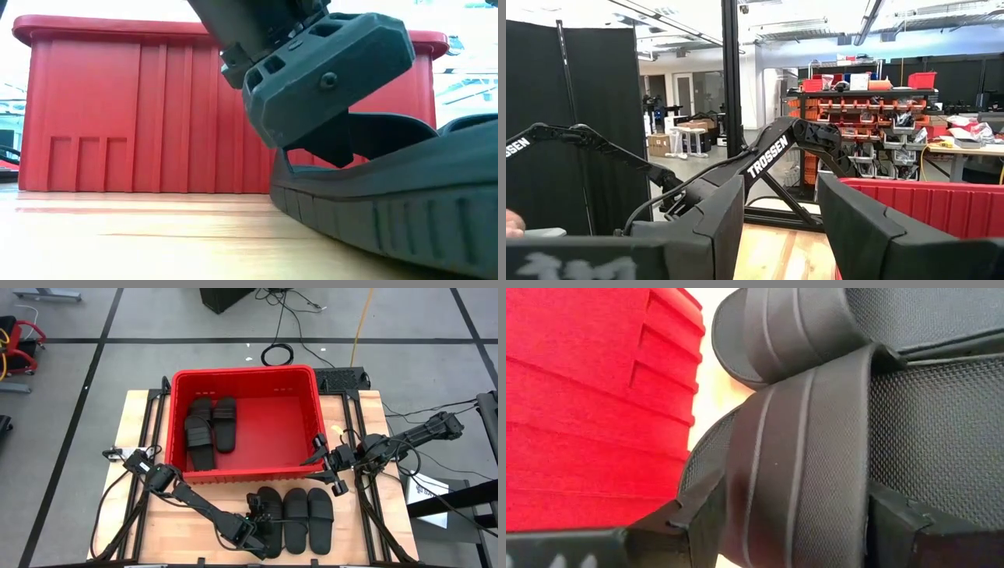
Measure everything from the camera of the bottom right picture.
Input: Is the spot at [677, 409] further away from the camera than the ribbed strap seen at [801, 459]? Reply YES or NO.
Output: YES
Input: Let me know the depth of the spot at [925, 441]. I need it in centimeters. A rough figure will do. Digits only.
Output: 10
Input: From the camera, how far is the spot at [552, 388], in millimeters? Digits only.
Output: 140
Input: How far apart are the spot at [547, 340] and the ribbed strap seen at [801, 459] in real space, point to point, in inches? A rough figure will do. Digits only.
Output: 6
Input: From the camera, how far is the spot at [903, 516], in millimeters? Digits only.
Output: 62
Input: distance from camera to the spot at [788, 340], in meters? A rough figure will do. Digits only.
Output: 0.12
